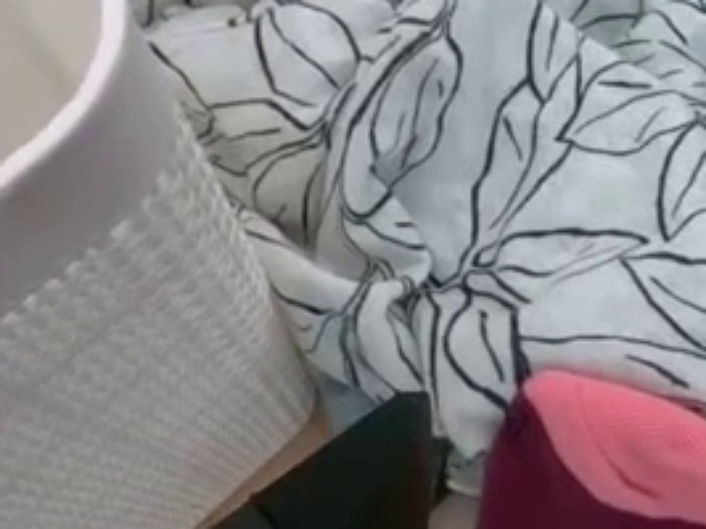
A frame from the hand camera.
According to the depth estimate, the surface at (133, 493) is 9.2 inches from the camera.
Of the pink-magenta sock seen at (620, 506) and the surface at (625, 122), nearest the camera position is the pink-magenta sock seen at (620, 506).
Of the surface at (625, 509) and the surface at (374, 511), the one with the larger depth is the surface at (625, 509).
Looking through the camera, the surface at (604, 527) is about 7.1 inches away.
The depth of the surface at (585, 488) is 7.0 inches.
